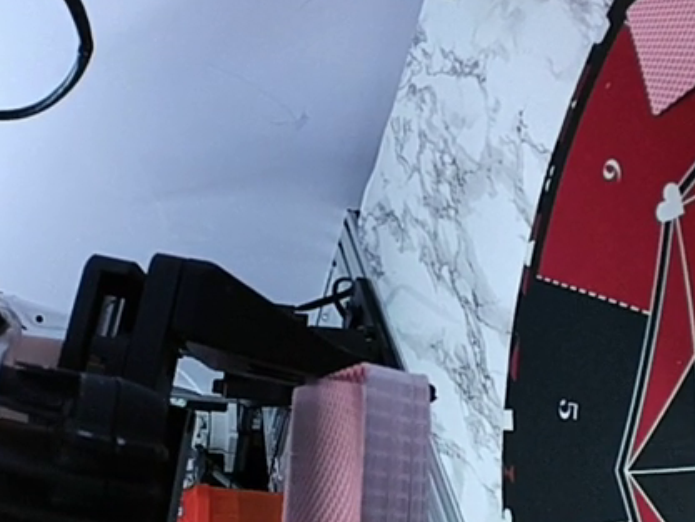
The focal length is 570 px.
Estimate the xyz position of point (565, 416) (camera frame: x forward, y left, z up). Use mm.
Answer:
(259, -106, -75)

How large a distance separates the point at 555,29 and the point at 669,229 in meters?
0.156

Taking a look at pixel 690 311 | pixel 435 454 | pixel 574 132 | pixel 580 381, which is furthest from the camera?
pixel 435 454

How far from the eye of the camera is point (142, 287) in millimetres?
146

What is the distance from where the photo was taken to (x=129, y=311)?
145 millimetres

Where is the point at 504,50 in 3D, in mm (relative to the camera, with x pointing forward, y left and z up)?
(366, -107, 143)

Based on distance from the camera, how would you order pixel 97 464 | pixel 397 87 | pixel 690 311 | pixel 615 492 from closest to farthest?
pixel 97 464 → pixel 690 311 → pixel 615 492 → pixel 397 87

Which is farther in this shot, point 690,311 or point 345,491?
point 690,311

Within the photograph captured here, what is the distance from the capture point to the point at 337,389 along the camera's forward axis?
0.132 metres

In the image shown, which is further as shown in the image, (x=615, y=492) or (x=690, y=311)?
(x=615, y=492)

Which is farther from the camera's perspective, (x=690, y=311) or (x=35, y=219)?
(x=35, y=219)

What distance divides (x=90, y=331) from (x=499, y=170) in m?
0.285

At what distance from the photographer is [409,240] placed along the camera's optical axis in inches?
19.38

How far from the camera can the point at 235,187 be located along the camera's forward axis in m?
0.660

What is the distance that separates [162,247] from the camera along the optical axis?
0.693 m

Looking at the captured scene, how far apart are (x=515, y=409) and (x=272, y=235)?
18.18 inches

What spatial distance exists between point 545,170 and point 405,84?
276 mm

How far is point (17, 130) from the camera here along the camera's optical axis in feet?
1.873

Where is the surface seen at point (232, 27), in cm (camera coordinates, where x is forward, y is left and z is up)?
(54.7, 11.7, 23.8)

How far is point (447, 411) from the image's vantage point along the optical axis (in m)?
0.382

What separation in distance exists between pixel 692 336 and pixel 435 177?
11.29 inches

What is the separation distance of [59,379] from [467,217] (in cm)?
35.3

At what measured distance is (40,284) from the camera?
701 mm
